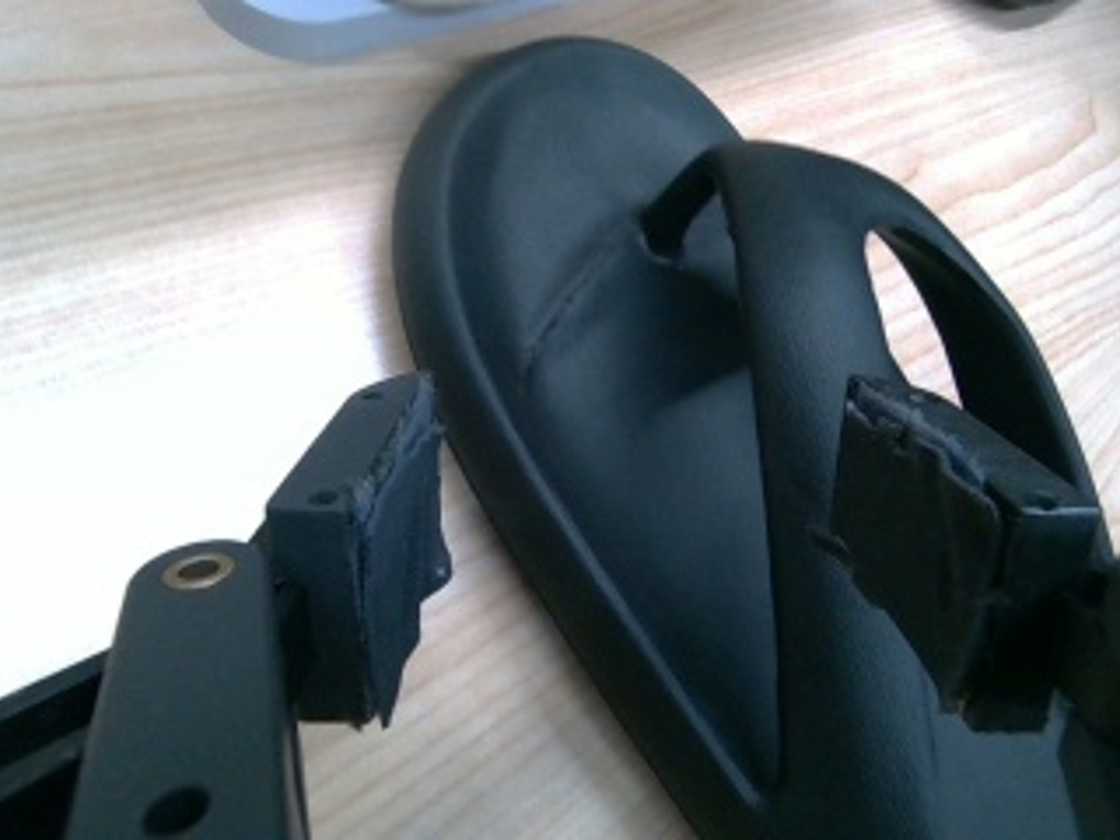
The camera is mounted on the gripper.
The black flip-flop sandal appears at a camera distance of 175 mm.
